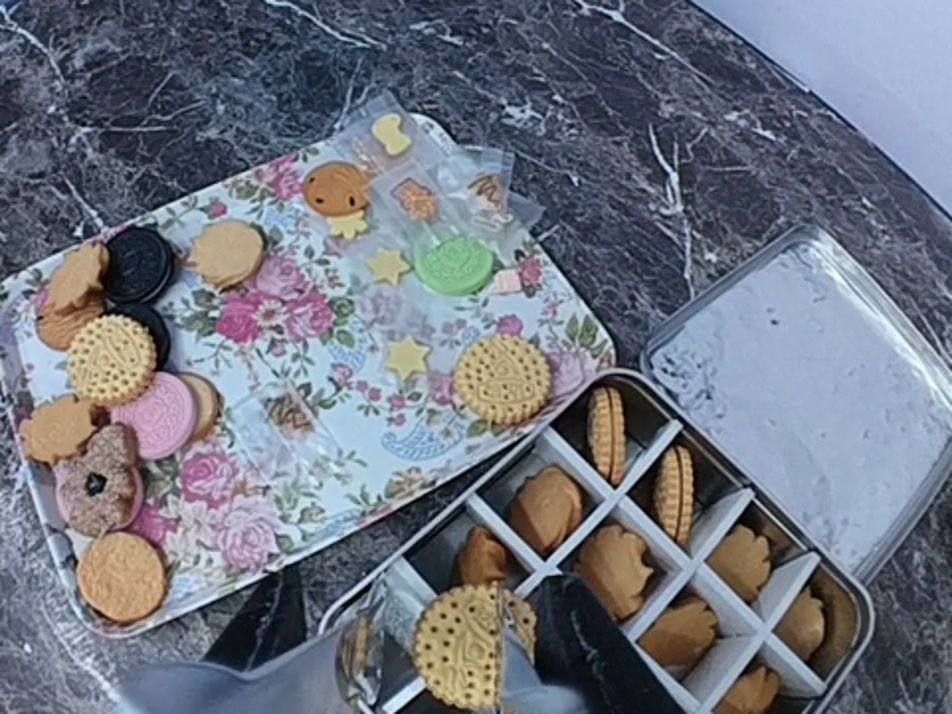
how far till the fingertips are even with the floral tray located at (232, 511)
15.3 centimetres more.

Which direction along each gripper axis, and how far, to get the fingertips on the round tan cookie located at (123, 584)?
Go 13.4 centimetres left, 15.8 centimetres down and 11.2 centimetres forward.

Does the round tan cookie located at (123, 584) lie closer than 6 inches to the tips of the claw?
no

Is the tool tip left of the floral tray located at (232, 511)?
no

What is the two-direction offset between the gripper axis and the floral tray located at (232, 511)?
To line the gripper up with the floral tray located at (232, 511) in its own frame, it should move 8.8 centimetres left and 14.6 centimetres down.

